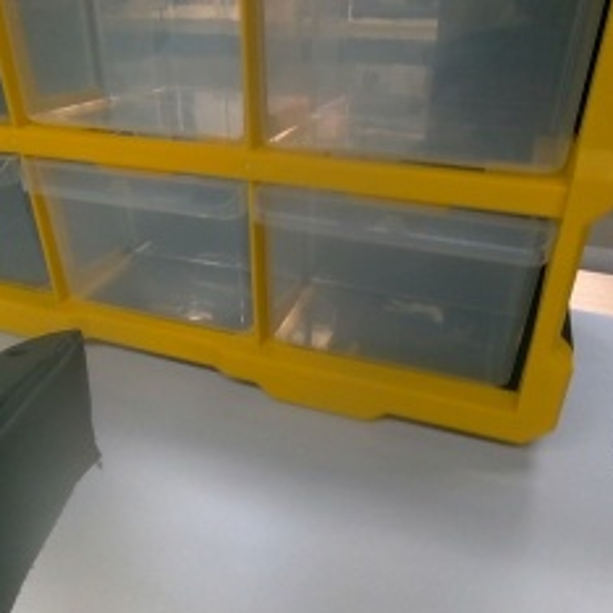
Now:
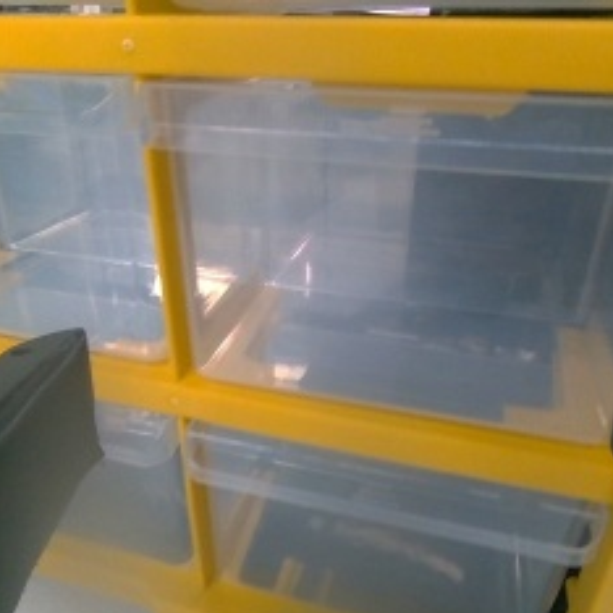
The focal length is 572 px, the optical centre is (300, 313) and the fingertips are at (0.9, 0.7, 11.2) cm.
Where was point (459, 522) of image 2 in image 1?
[449, 241]
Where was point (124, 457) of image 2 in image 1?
[208, 212]
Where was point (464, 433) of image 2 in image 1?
[456, 173]
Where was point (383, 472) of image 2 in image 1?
[398, 209]
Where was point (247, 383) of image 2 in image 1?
[302, 149]
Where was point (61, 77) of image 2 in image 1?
out of view
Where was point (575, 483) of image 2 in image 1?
[531, 203]
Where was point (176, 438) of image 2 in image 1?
[247, 201]
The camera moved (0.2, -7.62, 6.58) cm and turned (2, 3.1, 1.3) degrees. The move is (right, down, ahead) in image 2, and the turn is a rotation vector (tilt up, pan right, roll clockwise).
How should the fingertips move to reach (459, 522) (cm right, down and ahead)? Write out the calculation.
In image 1: (449, 241)
Lens distortion: small
With the camera's turn undone = (449, 241) rotated by (-2, -3.1, -1.3) degrees = (414, 259)
Disparity in y = 259 - 522 = -263 px
Pixels from centre = 259 - 313 = -54 px
Depth = (focal length * move down - pixels from centre * move ahead) / disparity = (572 * (-7.62) - (-54) * 6.58) / (-263) = (-4358.64 - (-355.32)) / (-263) = -4003.32 / (-263) = 15.2 cm
Right of the camera = (x - centre x) * depth / focal length = (459 - 300) * 15.2 / 572 = 4.2 cm
Down from the camera = (y - centre y) * depth / focal length = (522 - 313) * 15.2 / 572 = 5.6 cm
Offset = (right, down, depth) - fingertips = (4.2, 5.6, 15.2) - (0.9, 0.7, 11.2) = (3.3, 4.9, 4.0) cm
If I closed now, would that point be between the fingertips? no
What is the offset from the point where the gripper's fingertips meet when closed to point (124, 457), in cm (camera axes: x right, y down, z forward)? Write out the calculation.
In image 1: (208, 212)
Lens distortion: small
With the camera's turn undone = (208, 212) rotated by (-2, -3.1, -1.3) degrees = (174, 234)
Disparity in y = 234 - 457 = -223 px
Pixels from centre = 234 - 313 = -79 px
Depth = (focal length * move down - pixels from centre * move ahead) / disparity = (572 * (-7.62) - (-79) * 6.58) / (-223) = (-4358.64 - (-519.82)) / (-223) = -3838.82 / (-223) = 17.2 cm
Right of the camera = (x - centre x) * depth / focal length = (124 - 300) * 17.2 / 572 = -5.3 cm
Down from the camera = (y - centre y) * depth / focal length = (457 - 313) * 17.2 / 572 = 4.3 cm
Offset = (right, down, depth) - fingertips = (-5.3, 4.3, 17.2) - (0.9, 0.7, 11.2) = (-6.2, 3.6, 6.0) cm
If I closed now, would that point be between the fingertips? no
